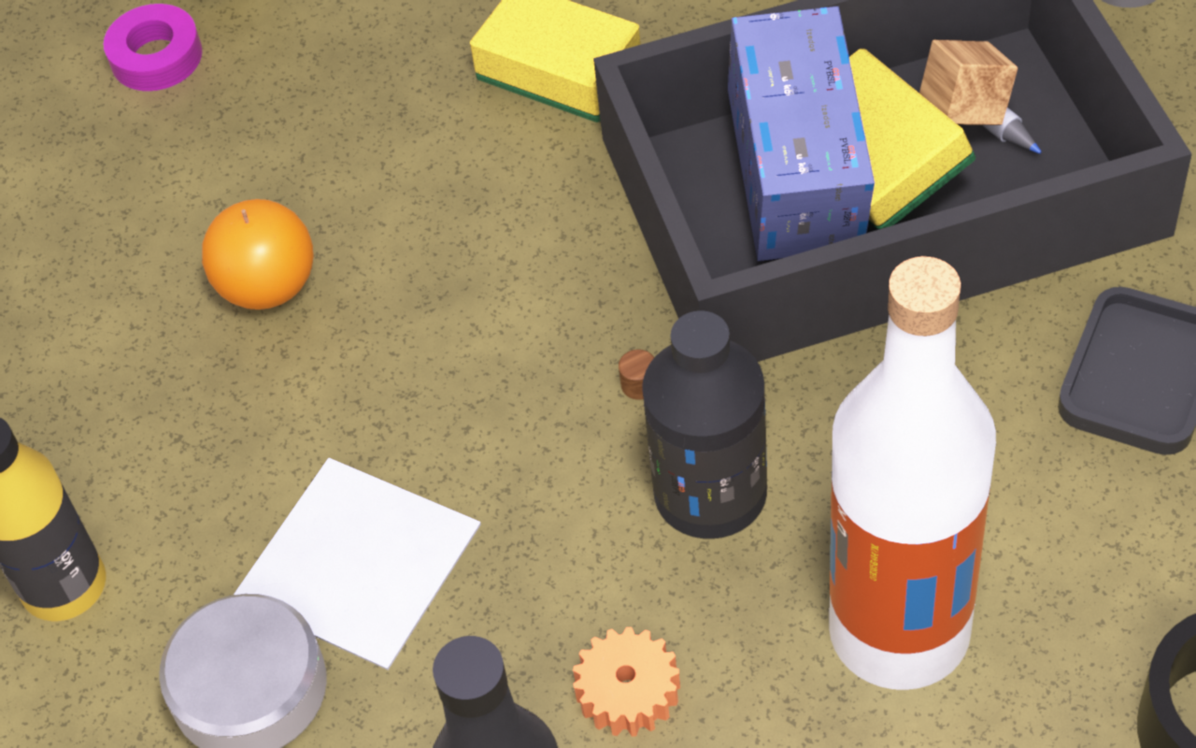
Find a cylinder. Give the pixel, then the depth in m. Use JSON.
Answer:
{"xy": [633, 372], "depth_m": 1.244}

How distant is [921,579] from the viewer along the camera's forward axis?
3.421 feet

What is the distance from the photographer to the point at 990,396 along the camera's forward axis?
1.24 meters

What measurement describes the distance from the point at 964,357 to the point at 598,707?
1.023ft

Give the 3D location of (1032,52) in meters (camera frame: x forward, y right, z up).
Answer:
(1.389, 0.281, 0.207)

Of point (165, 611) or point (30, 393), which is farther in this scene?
point (30, 393)

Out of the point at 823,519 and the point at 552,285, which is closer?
the point at 823,519

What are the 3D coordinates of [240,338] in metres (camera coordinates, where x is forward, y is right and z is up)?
(1.308, -0.218, 0.021)

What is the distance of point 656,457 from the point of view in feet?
3.81

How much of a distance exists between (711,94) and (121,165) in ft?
1.27

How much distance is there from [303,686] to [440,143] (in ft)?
1.34

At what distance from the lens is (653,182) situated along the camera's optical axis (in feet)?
4.12

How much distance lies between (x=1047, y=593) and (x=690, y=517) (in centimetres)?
19.8

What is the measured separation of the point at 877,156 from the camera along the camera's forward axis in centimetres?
128.0

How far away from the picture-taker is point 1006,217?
1230mm

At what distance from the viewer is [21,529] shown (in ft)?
3.69

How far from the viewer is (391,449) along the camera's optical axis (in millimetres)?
1252

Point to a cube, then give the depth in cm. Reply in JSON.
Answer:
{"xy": [968, 81], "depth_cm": 129.2}

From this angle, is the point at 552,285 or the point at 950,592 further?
the point at 552,285
